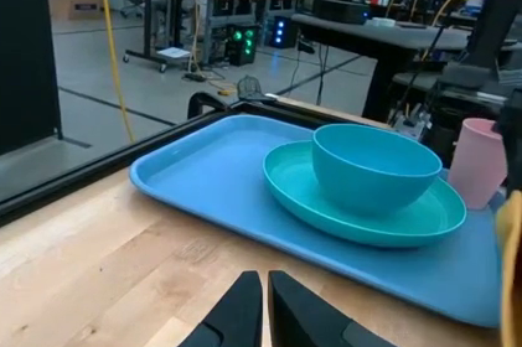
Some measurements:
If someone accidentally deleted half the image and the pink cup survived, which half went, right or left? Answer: left
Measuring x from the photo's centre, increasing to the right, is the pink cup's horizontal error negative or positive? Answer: positive
